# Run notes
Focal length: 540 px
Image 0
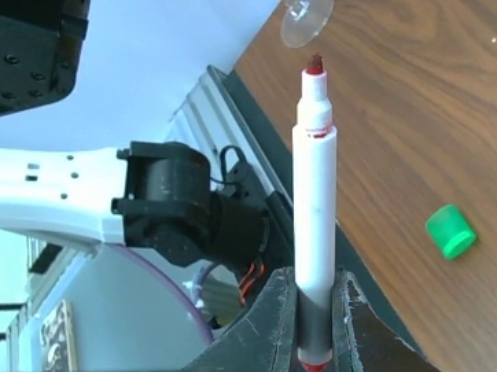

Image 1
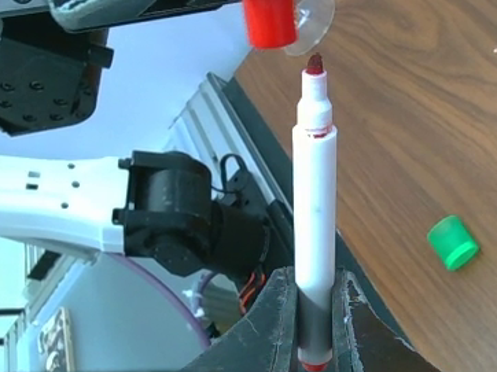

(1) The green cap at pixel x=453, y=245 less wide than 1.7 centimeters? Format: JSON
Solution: {"answer": false}
